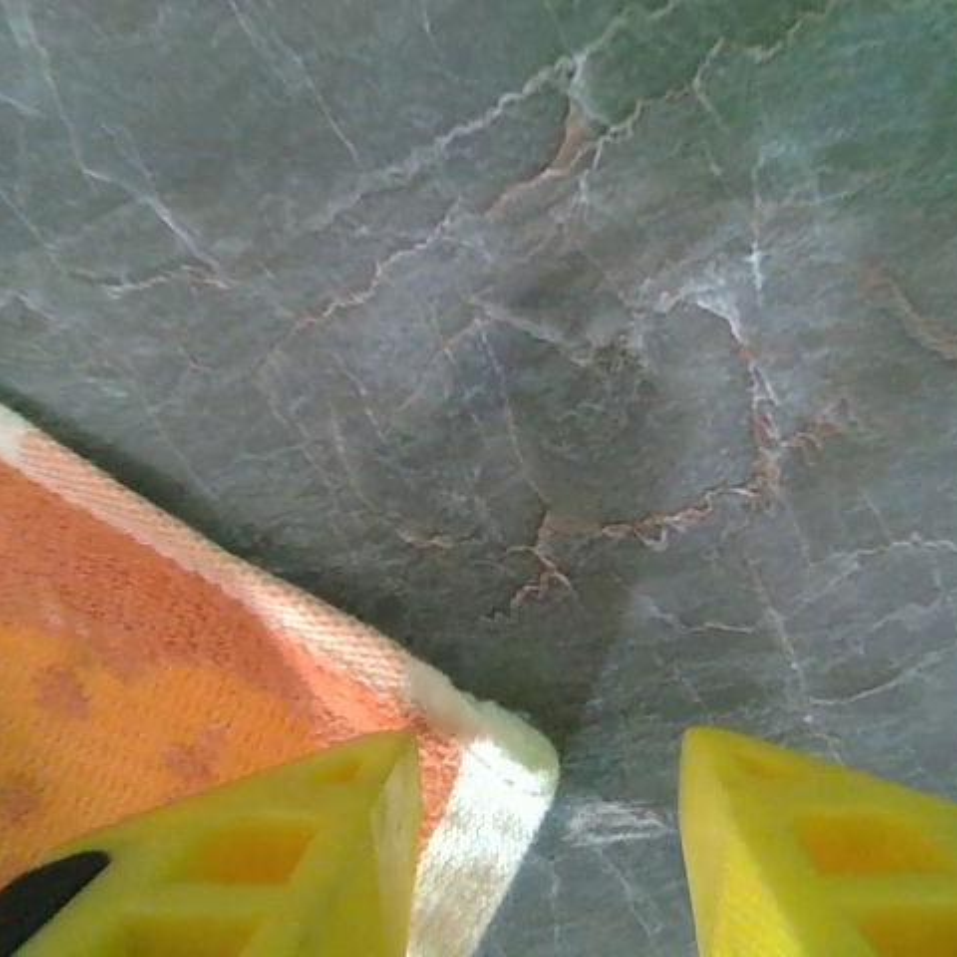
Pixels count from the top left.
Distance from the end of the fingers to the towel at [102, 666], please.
About 6.1 cm
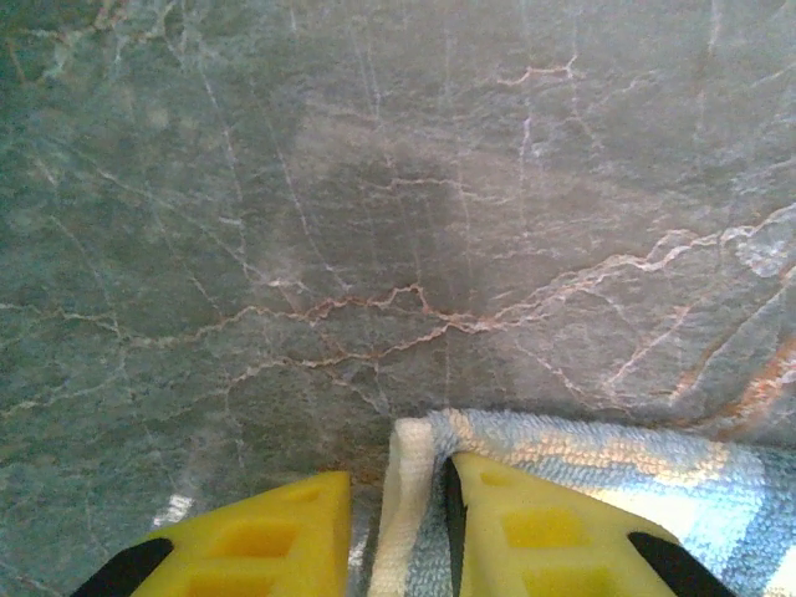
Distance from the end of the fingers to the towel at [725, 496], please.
About 6.5 cm
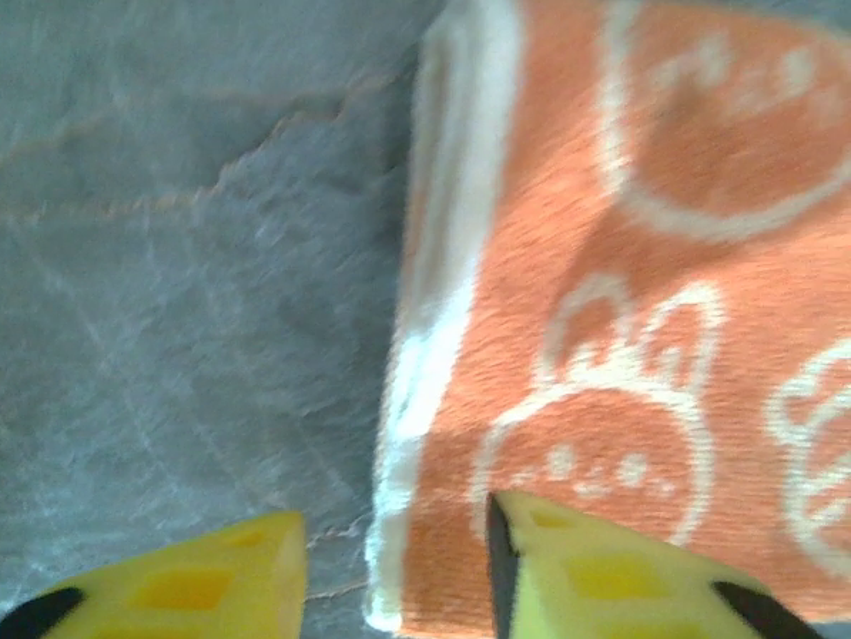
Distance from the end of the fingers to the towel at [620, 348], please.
About 5.2 cm
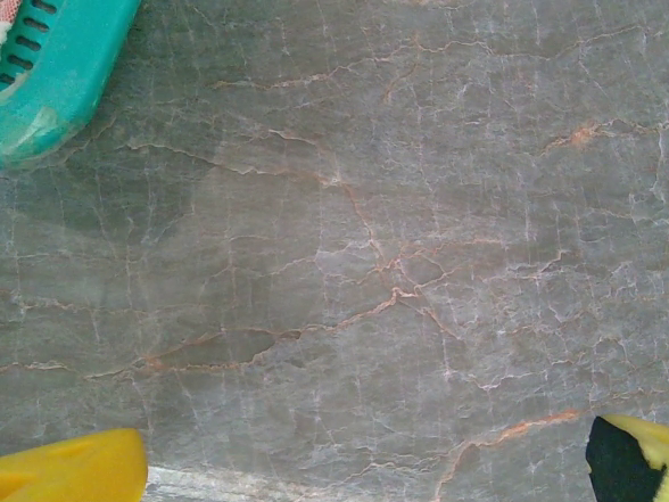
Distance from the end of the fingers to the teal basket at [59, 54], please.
About 18.6 cm
